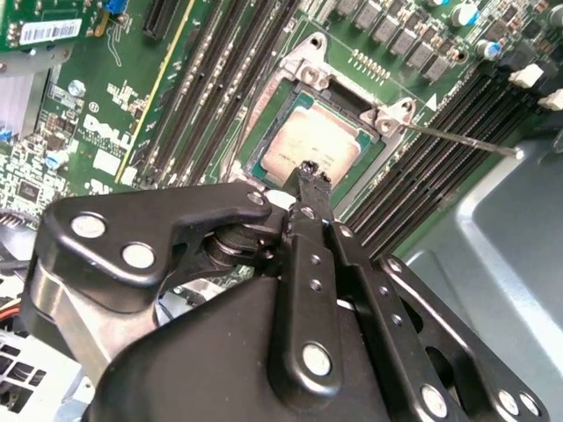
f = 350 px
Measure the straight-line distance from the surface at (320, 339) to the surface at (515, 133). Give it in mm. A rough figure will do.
175 mm

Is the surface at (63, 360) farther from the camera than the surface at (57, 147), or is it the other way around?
the surface at (63, 360)

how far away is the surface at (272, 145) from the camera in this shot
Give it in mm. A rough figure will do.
183 mm

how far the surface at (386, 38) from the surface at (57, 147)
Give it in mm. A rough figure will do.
181 mm

